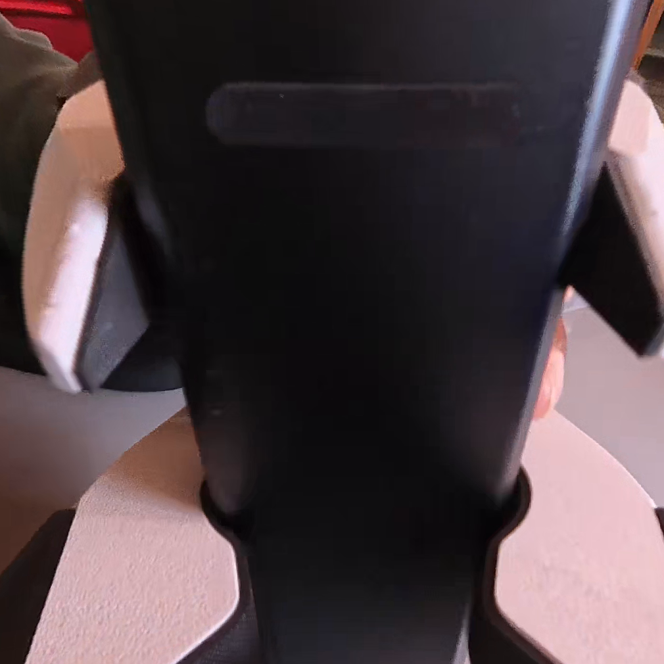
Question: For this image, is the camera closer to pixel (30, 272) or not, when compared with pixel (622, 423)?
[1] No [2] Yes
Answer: 2

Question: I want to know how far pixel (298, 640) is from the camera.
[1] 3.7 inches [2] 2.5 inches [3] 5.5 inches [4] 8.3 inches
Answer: 1

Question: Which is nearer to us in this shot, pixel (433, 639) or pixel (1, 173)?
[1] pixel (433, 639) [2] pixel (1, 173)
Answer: 1

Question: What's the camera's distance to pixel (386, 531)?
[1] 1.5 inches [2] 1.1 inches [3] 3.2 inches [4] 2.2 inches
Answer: 3

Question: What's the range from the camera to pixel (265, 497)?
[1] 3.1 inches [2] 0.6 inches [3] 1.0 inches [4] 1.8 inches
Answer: 1

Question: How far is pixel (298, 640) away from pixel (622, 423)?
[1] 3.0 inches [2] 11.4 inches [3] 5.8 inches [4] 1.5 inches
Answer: 2

